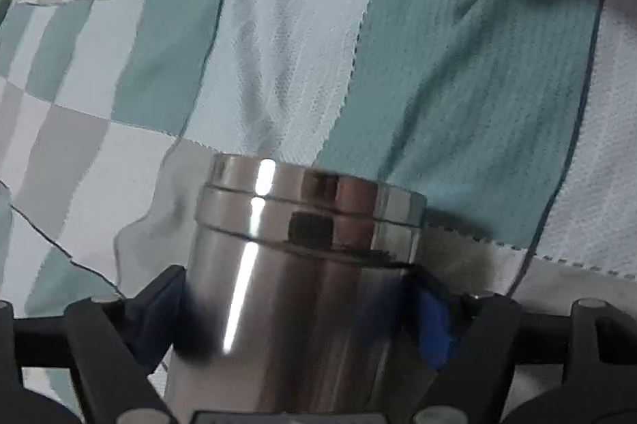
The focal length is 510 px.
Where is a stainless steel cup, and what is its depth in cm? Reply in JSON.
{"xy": [298, 254], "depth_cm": 10.5}
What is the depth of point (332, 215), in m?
0.11
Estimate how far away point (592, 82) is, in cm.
13.0
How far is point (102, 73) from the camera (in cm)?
36.0
